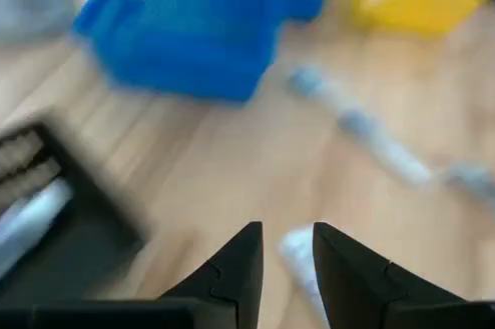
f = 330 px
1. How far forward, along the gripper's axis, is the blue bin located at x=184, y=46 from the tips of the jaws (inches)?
Around 6.6 inches
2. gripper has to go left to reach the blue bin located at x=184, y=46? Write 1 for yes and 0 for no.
1
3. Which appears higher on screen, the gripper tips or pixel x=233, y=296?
The gripper tips
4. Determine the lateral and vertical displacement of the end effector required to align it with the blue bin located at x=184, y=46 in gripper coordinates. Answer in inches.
2.7 inches to the left, 2.7 inches up
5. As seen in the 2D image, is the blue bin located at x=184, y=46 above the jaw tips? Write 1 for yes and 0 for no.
1
